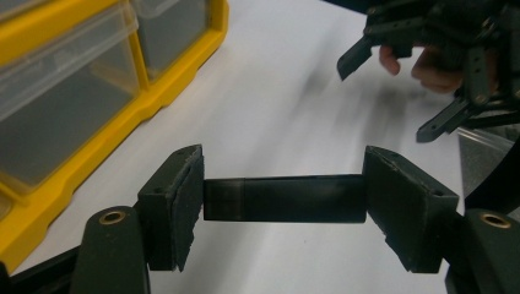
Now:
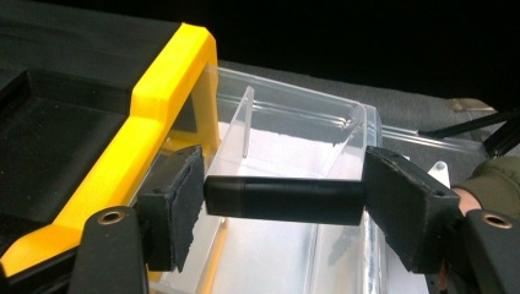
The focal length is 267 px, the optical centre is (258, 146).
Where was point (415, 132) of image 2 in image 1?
hidden
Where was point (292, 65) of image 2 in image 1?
hidden
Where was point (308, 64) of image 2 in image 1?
hidden
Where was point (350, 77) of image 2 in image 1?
hidden
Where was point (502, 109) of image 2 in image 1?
out of view
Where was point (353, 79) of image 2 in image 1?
hidden
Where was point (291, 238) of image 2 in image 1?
[295, 72]
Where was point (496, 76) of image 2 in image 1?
out of view
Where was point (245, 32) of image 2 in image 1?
out of view
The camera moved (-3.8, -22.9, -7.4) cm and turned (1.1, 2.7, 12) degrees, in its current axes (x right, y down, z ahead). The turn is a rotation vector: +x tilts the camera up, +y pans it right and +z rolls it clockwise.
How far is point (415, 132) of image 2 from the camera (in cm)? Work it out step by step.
In image 1: hidden, so can't triangulate
Estimated depth ≈ 140.4 cm
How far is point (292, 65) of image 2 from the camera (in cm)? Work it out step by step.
In image 1: hidden, so can't triangulate
Estimated depth ≈ 143.4 cm
